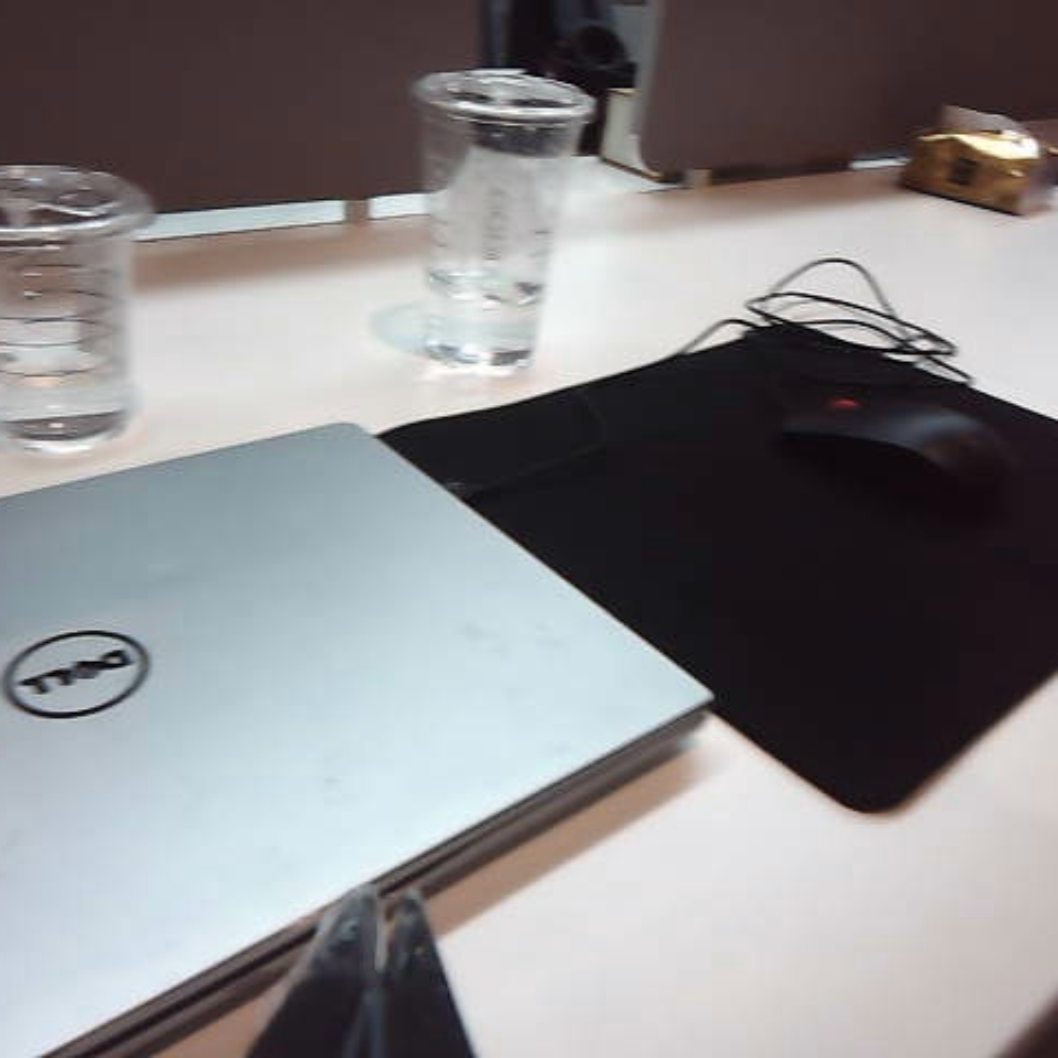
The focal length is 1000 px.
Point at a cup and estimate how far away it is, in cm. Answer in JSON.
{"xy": [31, 241], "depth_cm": 40.4}
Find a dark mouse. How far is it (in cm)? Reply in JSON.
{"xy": [929, 450], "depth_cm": 47.3}
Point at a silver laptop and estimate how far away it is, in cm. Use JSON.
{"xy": [128, 715], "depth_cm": 28.9}
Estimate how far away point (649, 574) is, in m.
0.406
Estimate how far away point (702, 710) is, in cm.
31.4
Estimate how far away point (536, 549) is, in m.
0.413
